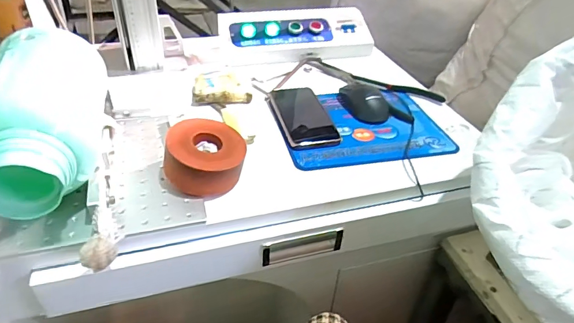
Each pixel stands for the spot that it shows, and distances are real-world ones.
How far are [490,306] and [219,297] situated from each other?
0.664m

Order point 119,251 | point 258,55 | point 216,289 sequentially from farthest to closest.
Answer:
1. point 216,289
2. point 258,55
3. point 119,251

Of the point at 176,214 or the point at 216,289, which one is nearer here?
the point at 176,214

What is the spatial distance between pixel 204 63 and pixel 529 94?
0.571 meters

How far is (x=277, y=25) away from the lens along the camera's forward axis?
2.732ft

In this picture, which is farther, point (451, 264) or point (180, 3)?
point (180, 3)

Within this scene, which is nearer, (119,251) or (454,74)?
(119,251)

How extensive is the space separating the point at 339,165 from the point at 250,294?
573 millimetres

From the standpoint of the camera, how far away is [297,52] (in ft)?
2.730

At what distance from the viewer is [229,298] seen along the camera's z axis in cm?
101.3

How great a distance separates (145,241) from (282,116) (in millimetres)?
289

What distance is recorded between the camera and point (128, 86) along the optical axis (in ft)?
2.308

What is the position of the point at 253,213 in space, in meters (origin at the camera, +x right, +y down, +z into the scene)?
(-0.041, 0.064, 0.497)

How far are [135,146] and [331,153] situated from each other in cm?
28.0

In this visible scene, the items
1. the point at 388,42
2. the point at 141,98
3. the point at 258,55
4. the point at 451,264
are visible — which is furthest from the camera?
the point at 388,42

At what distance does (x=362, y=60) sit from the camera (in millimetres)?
838

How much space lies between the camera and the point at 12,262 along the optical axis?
42.0cm

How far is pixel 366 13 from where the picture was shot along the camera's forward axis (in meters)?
1.234

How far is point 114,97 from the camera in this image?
669mm

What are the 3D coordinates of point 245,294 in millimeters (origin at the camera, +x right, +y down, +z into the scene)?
(-104, 334, 1013)

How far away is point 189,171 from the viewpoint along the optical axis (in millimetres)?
489

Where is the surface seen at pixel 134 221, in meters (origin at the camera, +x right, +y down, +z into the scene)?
(-0.174, 0.069, 0.461)

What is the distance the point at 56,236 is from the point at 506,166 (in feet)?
1.594
